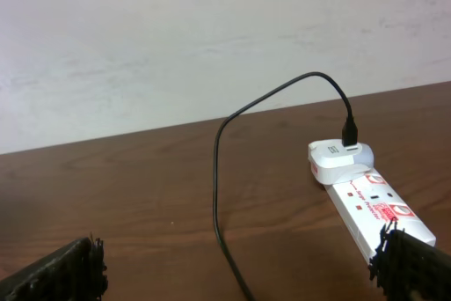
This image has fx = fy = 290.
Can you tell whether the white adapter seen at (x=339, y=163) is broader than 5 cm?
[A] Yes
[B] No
A

